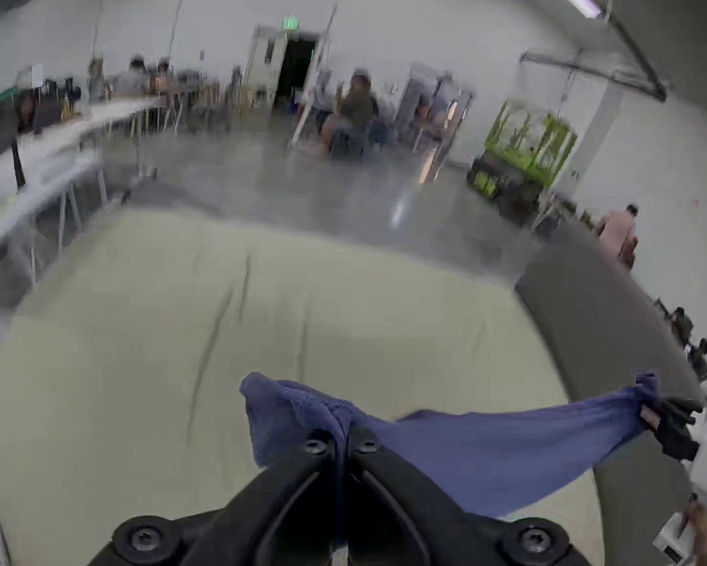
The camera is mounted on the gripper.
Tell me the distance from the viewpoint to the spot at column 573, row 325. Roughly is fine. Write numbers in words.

eighty-nine centimetres

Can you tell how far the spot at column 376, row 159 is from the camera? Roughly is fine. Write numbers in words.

four hundred forty-seven centimetres

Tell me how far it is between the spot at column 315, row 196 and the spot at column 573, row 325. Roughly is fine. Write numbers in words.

two hundred thirty-seven centimetres

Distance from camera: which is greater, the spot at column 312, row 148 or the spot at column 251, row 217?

the spot at column 312, row 148

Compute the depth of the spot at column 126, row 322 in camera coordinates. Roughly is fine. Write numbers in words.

fifty-four centimetres

